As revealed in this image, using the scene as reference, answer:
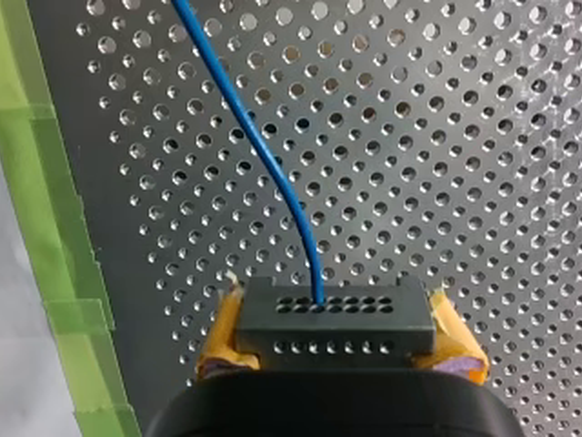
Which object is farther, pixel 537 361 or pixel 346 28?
pixel 537 361

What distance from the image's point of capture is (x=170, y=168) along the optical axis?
34.0 cm

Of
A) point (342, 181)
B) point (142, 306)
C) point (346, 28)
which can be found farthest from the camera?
point (142, 306)

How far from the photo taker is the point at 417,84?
1.059ft

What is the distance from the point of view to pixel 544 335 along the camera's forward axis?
1.247 ft

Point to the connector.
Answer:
[335,319]

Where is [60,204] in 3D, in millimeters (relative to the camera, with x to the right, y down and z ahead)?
(-142, -8, 351)

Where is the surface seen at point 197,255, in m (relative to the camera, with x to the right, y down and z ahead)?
(-0.061, 0.024, 0.362)

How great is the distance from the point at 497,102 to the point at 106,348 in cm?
30.5

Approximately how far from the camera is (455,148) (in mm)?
337

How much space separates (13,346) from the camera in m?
0.394

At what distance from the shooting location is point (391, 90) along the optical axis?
320mm

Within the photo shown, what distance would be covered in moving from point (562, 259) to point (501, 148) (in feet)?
0.303

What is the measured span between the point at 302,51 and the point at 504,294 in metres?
0.210

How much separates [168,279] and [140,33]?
153 millimetres

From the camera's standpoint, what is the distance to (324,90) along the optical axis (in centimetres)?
32.1

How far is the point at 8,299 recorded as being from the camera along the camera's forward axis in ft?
1.246

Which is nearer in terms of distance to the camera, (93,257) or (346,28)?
(346,28)
